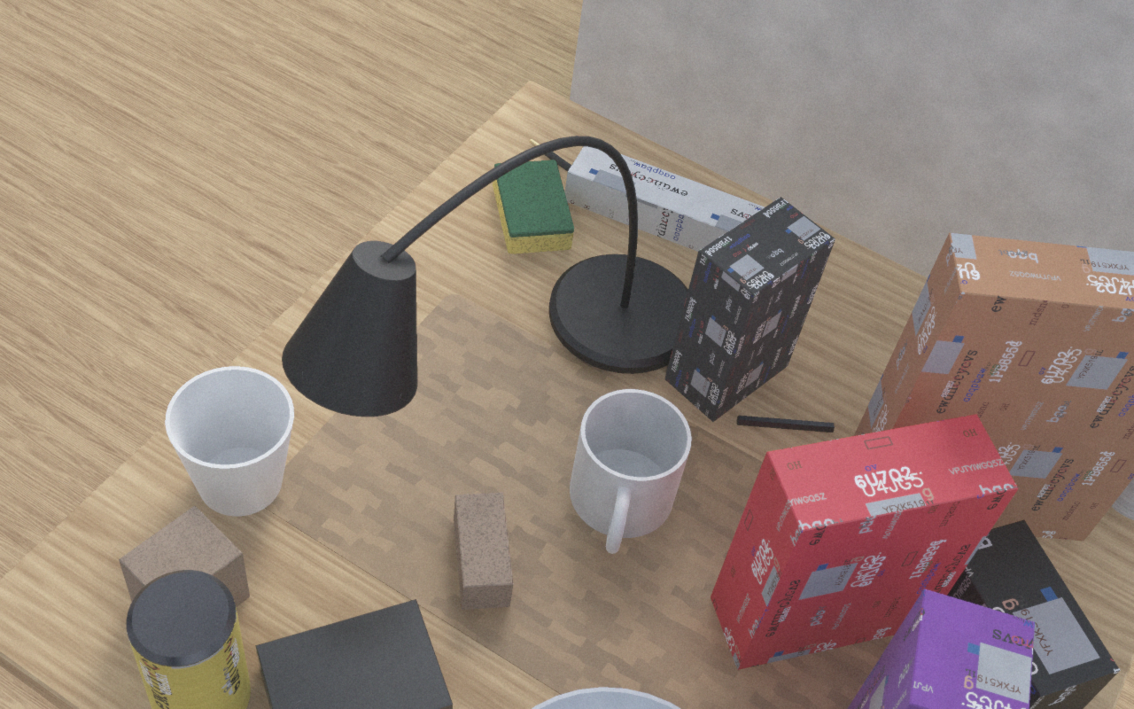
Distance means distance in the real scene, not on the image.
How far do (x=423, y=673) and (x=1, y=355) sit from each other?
156.9 cm

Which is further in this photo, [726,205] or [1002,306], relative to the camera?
[726,205]

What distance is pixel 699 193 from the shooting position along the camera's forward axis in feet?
4.031

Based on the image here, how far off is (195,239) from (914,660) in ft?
6.218

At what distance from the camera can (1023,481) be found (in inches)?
40.01

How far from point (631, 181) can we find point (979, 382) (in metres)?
0.292

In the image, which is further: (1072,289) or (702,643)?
(702,643)

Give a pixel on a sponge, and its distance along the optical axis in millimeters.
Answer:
(533, 208), 1209 millimeters

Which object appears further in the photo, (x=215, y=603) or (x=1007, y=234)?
(x=1007, y=234)

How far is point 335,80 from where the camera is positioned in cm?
273.3

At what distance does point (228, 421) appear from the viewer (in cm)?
102.6

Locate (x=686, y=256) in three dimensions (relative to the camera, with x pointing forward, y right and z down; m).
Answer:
(1.231, 0.109, -0.090)

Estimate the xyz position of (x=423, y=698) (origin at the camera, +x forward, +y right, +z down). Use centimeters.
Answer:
(90.6, -9.6, 23.2)

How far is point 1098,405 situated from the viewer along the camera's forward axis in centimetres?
93.9

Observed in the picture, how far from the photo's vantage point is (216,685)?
33.52 inches

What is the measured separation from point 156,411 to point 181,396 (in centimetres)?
127.4

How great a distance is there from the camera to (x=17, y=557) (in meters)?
2.002

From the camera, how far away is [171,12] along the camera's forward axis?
2.811 meters
